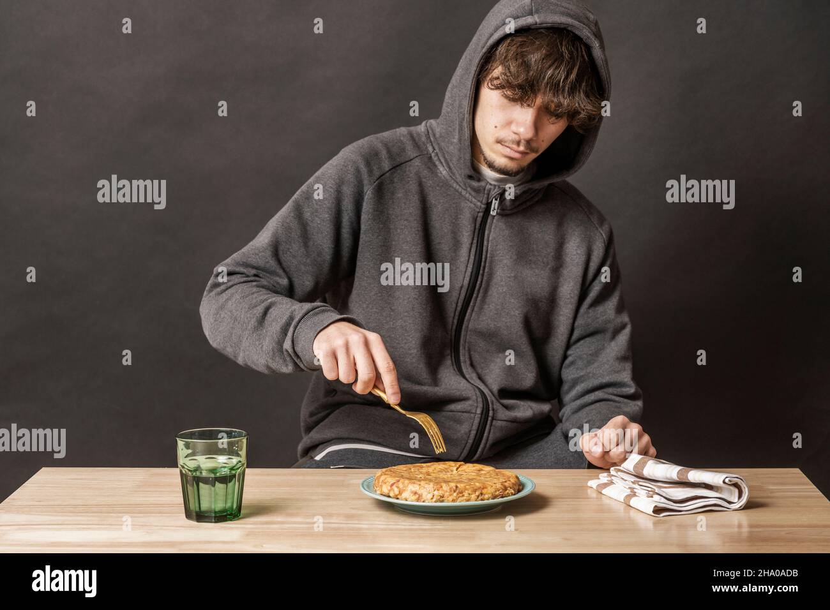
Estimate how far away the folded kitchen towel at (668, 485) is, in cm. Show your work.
Edges: (599, 475), (745, 506)
Real size ≈ 21.2 cm
Apparent size = sqrt((745 - 599)^2 + (506 - 475)^2) = 149 px
Focal length ≈ 860 px
Depth = focal length * real size / apparent size = 860 * 21.2 / 149 = 122.4 cm
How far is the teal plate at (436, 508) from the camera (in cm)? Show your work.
Edges: (360, 490), (533, 490)
Real size ≈ 22.6 cm
Apparent size = 533 - 360 = 173 px
Depth = focal length * real size / apparent size = 860 * 22.6 / 173 = 112.3 cm
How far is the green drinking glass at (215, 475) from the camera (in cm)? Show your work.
Edges: (211, 428), (211, 523)
Real size ≈ 12.2 cm
Apparent size = 523 - 428 = 95 px
Depth = focal length * real size / apparent size = 860 * 12.2 / 95 = 110.4 cm
